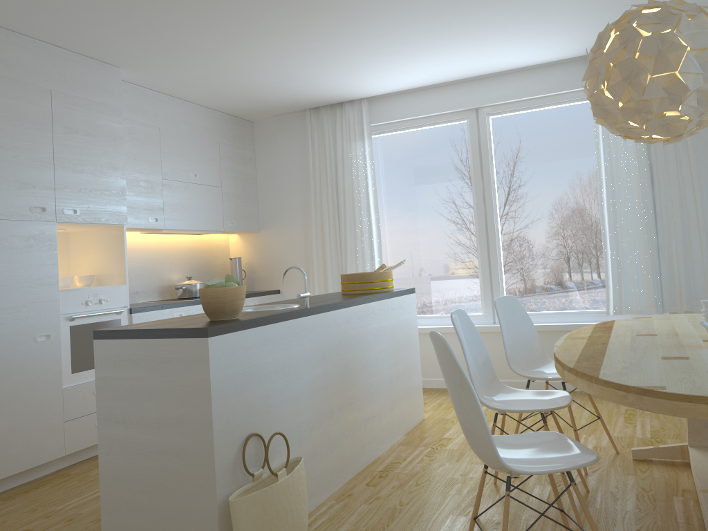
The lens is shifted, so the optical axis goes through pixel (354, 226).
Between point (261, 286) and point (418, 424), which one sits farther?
point (261, 286)

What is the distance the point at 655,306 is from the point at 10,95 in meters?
4.64

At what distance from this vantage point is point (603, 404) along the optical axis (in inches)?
177

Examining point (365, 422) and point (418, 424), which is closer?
point (365, 422)

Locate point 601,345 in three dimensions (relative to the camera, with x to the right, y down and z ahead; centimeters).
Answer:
(107, 51, 265)

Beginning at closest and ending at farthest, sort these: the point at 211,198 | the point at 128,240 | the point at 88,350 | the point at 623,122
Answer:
1. the point at 623,122
2. the point at 88,350
3. the point at 128,240
4. the point at 211,198

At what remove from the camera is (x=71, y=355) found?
391 centimetres

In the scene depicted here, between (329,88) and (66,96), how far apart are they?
2.17 metres

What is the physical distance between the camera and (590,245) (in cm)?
505

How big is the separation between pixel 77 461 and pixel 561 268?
12.8 feet

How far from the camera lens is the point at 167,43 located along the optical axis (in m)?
4.07

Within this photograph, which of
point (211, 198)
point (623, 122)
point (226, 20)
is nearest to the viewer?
point (623, 122)

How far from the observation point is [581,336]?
2.97 meters

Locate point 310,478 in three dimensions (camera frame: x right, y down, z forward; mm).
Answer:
(-209, 1200, 2914)

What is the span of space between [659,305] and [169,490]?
3.79 m

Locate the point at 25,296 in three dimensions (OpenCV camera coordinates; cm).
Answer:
(-195, 41, 363)

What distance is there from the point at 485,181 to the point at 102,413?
3.80 meters

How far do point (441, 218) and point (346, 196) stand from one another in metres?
0.92

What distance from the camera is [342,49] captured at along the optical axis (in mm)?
4419

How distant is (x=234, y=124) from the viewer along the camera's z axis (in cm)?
607

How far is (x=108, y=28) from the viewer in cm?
377

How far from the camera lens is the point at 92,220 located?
4123mm

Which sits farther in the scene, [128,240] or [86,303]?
[128,240]
